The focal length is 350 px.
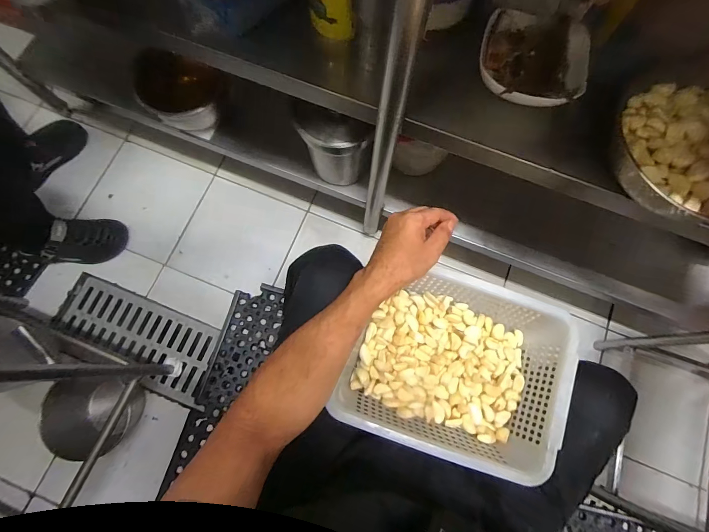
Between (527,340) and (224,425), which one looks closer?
(224,425)

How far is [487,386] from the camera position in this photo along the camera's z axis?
1.756ft

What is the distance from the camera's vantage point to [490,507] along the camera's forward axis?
449 mm

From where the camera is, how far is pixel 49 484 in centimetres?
79.5

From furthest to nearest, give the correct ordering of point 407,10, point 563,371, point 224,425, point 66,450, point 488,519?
point 66,450
point 563,371
point 488,519
point 224,425
point 407,10

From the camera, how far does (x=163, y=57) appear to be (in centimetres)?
79.8

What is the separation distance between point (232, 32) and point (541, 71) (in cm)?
44.3

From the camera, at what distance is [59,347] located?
83.5 cm

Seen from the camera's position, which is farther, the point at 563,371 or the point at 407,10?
the point at 563,371

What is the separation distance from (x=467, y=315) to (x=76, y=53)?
140.3cm

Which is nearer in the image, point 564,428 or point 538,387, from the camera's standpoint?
point 564,428

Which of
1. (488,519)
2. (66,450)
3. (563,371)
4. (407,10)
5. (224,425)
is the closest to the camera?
(407,10)

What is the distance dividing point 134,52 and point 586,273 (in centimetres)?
120.3

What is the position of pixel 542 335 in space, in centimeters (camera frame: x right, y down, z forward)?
(28.4, 10.4, 53.3)

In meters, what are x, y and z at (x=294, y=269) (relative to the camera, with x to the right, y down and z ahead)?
(-0.090, 0.005, 0.525)

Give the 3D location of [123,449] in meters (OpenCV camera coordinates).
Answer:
(-0.542, 0.431, 0.829)

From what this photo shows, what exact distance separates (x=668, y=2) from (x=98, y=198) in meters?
1.300

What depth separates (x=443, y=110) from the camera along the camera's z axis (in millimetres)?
599

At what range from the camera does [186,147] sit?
1.153 metres

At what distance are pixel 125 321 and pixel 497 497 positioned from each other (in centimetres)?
92.1

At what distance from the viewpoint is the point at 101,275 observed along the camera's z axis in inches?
39.87

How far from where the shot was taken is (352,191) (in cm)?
87.9

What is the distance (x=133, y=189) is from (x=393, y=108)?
98.4 centimetres
